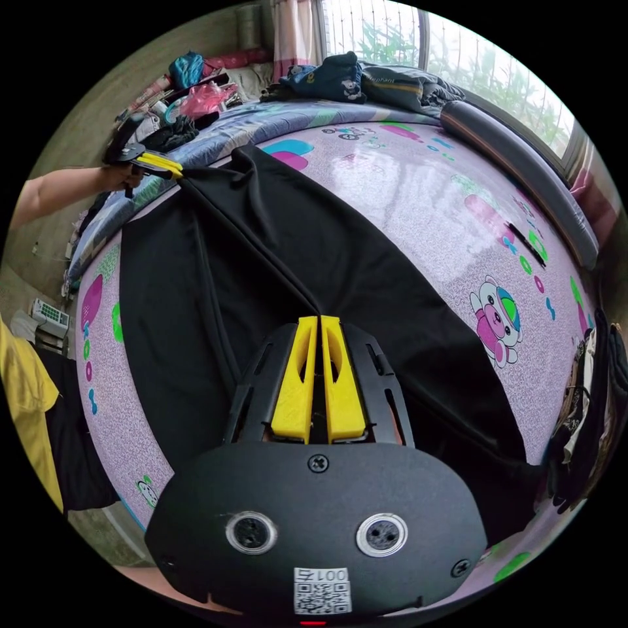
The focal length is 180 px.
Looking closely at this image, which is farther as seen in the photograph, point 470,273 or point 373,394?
point 470,273

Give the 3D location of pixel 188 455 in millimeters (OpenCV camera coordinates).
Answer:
(-150, 157, 146)

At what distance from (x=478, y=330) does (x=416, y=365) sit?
11.1cm

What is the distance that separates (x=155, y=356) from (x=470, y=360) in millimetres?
385

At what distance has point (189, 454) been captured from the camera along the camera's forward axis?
14.7 centimetres

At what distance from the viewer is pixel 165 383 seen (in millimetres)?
171

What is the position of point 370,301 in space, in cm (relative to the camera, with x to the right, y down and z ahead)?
(5.9, -2.0, 19.7)

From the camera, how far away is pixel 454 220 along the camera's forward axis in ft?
0.789

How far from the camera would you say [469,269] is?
0.687ft

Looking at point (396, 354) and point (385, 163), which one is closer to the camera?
point (396, 354)

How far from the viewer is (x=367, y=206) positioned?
247 millimetres

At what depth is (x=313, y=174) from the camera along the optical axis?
280 millimetres

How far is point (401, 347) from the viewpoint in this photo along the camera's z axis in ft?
0.574

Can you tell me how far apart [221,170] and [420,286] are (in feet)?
1.462

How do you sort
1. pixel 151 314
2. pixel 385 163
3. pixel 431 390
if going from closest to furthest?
pixel 431 390 < pixel 151 314 < pixel 385 163

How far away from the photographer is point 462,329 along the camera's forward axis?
0.593ft

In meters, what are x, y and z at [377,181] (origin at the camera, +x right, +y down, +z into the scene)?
(0.111, -0.253, 0.270)

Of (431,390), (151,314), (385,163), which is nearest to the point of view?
(431,390)

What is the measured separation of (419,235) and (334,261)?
140 mm

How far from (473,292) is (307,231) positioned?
0.808ft

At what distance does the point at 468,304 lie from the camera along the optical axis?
194 mm

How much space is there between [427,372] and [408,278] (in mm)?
111
